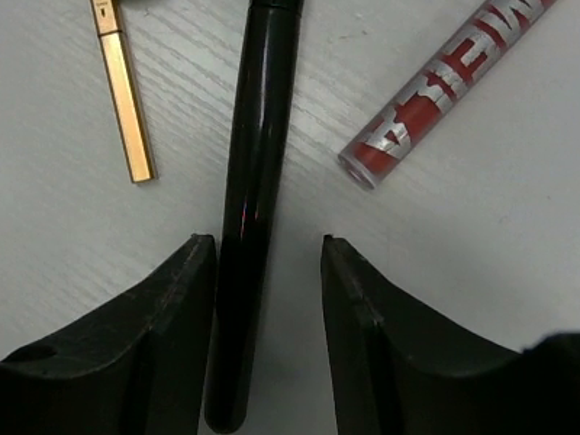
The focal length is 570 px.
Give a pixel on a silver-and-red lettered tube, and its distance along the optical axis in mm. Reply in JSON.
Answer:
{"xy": [503, 13], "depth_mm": 143}

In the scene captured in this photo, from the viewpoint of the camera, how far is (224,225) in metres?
0.146

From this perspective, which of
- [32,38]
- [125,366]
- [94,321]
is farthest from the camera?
[32,38]

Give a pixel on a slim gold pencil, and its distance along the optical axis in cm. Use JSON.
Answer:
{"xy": [105, 13], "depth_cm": 14.3}

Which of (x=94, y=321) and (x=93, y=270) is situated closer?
(x=94, y=321)

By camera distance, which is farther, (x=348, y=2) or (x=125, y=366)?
(x=348, y=2)

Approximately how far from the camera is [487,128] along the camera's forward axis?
15.2 cm

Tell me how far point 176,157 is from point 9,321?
0.204ft

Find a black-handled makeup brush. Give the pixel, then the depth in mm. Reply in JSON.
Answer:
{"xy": [268, 41], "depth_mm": 140}

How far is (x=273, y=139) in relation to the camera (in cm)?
14.2

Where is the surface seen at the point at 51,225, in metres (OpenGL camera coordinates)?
(-0.063, -0.002, -0.150)

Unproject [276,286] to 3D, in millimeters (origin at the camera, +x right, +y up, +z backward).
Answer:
(-4, -18, -152)

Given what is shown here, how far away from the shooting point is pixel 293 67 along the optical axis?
144 mm

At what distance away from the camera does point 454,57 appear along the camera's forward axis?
0.469ft

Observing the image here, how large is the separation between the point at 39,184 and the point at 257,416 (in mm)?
84

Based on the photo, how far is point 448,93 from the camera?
0.467 ft

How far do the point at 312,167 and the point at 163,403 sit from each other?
0.079m

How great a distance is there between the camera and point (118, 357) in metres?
0.070

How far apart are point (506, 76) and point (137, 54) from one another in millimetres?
99

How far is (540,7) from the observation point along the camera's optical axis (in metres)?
0.144
